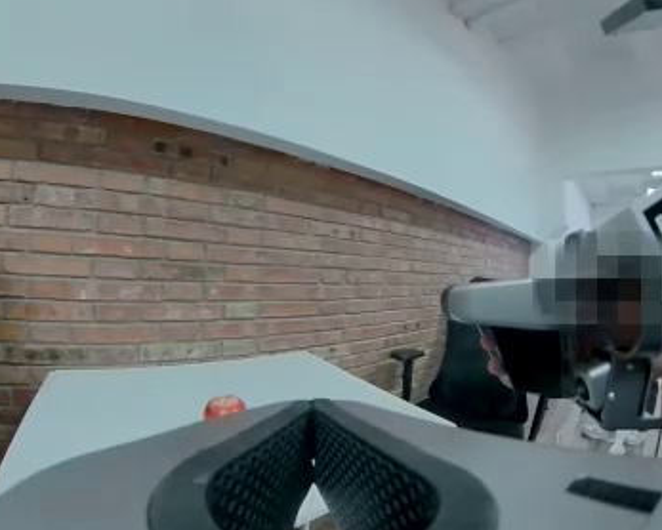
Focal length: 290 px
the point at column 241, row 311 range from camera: 82.2 cm
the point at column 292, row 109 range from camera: 75.8 cm
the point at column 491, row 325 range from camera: 17.0 cm
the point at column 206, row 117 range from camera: 61.2 cm
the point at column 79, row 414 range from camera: 38.4 cm
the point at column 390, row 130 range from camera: 101.7 cm
